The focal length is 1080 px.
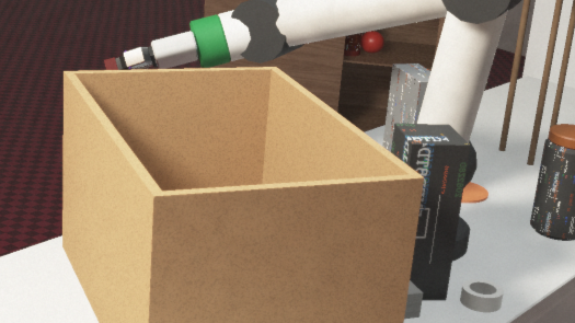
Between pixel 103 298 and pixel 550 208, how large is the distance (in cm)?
64.2

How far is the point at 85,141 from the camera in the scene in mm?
1146

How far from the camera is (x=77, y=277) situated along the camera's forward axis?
1.236 meters

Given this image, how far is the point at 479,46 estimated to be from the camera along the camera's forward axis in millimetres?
1268

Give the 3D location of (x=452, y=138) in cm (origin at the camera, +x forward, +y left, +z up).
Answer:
(120.8, -18.6, 2.6)

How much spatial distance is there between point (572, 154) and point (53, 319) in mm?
701

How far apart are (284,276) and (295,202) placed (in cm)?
7.4

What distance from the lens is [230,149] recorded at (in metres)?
1.338

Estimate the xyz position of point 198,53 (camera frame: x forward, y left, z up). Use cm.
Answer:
(152.1, 12.4, 15.2)

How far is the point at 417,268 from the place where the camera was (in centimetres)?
123.6

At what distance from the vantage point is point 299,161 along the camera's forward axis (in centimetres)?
125.5

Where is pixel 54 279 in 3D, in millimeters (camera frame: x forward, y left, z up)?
(1227, 265, -134)

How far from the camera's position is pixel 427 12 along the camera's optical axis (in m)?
1.316

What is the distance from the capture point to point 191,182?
133.3 cm

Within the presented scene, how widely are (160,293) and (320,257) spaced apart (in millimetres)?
153

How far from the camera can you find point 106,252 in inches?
42.76
